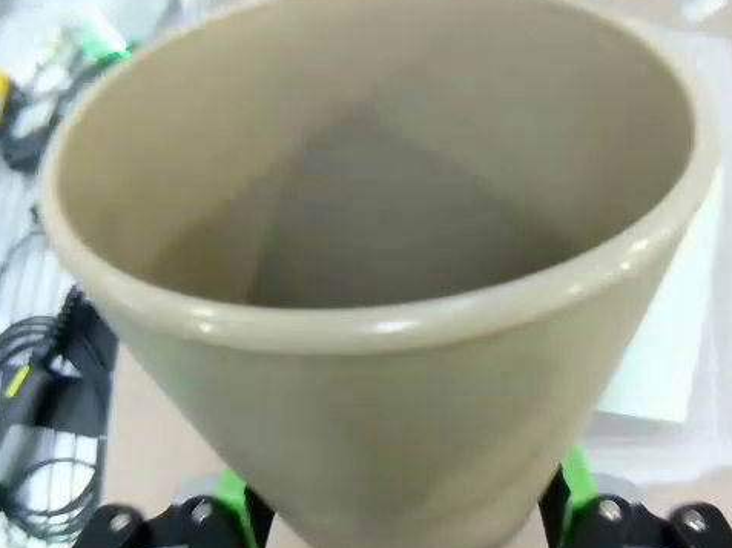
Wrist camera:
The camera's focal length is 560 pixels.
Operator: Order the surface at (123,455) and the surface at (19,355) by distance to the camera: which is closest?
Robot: surface at (123,455)
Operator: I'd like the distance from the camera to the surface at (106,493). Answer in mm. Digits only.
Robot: 343
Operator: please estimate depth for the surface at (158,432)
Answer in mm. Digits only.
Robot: 352
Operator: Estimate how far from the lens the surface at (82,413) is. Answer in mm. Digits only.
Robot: 498
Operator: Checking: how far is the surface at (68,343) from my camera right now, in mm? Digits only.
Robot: 506
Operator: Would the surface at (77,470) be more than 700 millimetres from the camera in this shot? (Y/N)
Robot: N
